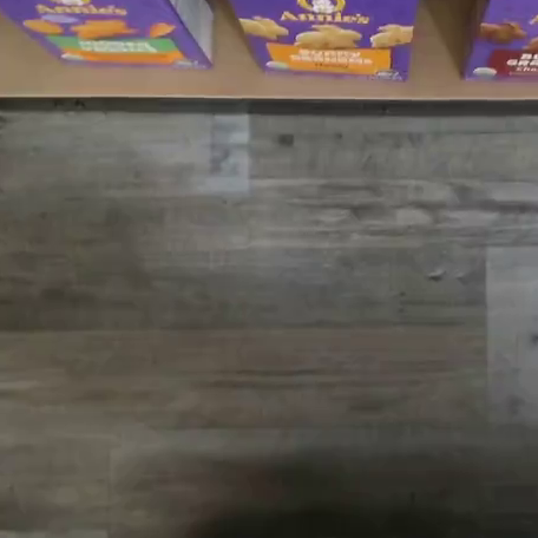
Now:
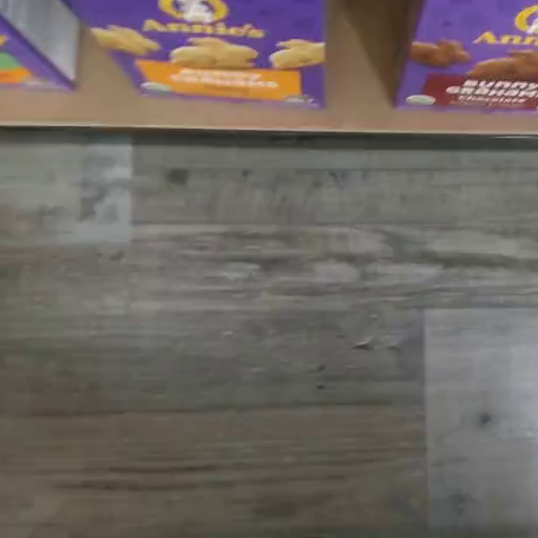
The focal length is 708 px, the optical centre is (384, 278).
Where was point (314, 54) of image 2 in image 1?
[404, 36]
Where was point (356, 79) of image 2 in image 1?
[432, 56]
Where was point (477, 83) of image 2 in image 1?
[531, 56]
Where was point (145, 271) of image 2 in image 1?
[261, 216]
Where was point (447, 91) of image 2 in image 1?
[507, 63]
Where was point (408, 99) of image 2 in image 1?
[475, 71]
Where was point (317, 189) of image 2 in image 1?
[398, 149]
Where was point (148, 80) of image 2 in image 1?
[272, 60]
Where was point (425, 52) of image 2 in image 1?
[490, 31]
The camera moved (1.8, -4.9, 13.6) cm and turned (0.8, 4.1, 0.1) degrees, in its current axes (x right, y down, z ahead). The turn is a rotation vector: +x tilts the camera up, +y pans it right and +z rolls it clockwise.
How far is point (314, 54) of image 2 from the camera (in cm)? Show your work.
In image 1: (404, 36)
Lens distortion: small
Without the rotation = (404, 36) rotated by (-0.8, -4.1, -0.1) degrees = (353, 47)
Parallax in x = 353 - 314 = 39 px
Pixels from centre = 353 - 384 = -31 px
Depth = (focal length * move right - pixels from centre * move ahead) / parallax = (708 * 1.8 - (-31) * 13.6) / 39 = (1274.4 - (-421.6)) / 39 = 1696 / 39 = 43.5 cm
